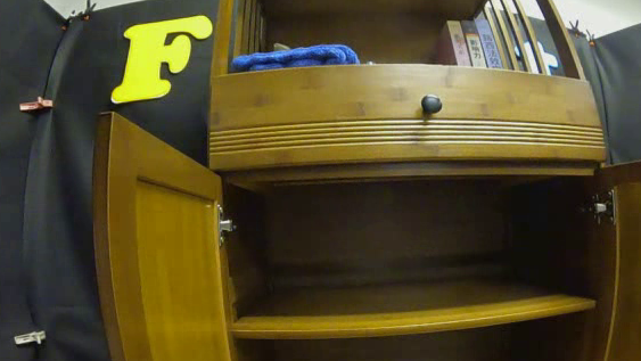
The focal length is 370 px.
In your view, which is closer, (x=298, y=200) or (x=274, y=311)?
(x=274, y=311)

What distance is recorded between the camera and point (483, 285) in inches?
24.74

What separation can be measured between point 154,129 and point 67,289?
557 mm

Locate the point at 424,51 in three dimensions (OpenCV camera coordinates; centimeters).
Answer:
(27.0, -39.7, 89.3)

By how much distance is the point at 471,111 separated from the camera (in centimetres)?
45.3

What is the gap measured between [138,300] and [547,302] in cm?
53.9

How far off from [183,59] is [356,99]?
28.30 inches

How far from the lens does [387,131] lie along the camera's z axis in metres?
0.455

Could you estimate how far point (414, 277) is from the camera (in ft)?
2.481

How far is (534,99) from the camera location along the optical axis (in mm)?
447

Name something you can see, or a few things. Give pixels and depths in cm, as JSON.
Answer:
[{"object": "blue cloth", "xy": [295, 57], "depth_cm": 53.1}, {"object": "dark round knob", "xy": [432, 105], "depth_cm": 43.6}]

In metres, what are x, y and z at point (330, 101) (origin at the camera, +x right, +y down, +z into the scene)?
(0.013, -0.118, 0.468)

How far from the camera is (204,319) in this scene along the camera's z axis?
0.329 meters

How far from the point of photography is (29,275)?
722 millimetres

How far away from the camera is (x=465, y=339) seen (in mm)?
739

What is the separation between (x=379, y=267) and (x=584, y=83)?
0.585m

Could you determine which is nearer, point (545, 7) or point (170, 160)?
point (170, 160)

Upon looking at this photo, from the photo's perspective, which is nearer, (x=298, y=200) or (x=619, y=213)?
(x=619, y=213)
